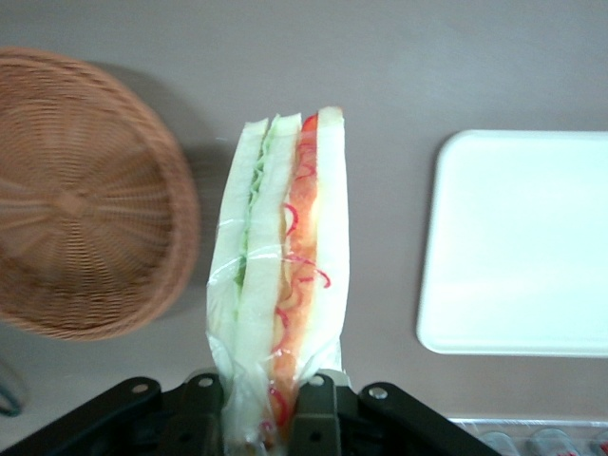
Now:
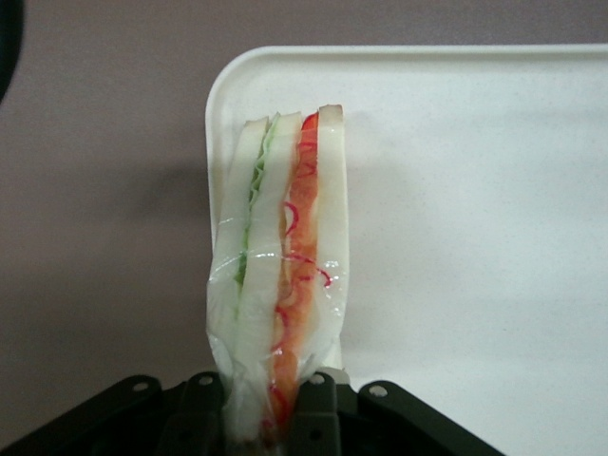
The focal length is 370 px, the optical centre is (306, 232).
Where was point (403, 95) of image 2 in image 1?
[524, 145]
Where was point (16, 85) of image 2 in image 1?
hidden
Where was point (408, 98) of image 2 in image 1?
[526, 146]
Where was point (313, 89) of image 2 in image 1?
[482, 142]
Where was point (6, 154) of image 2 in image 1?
hidden
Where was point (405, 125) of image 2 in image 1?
[523, 159]
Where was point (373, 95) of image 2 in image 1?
[510, 145]
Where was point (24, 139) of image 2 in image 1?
hidden
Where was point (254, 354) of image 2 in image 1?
moved
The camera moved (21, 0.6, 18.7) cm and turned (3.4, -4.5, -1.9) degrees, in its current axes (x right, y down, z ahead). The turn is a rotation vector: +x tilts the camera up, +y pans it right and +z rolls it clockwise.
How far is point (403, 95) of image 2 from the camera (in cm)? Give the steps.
Match in image 1: (524, 145)
Lens distortion: small
Corrected for the turn = (524, 145) rotated by (-3.4, 4.5, 1.9) degrees = (565, 172)
Disparity in x = 565 − 403 = 162 px
Pixels from centre = 565 − 306 = 259 px
Depth = (focal length × move right − pixels from centre × move ahead) ÷ disparity = (370 × 21 − 259 × 18.7) ÷ 162 = (7770 − 4843.3) ÷ 162 = 2926.7 ÷ 162 = 18.1 cm
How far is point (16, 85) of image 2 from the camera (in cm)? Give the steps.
Match in image 1: hidden, so can't triangulate
Estimated depth ≈ 19.9 cm
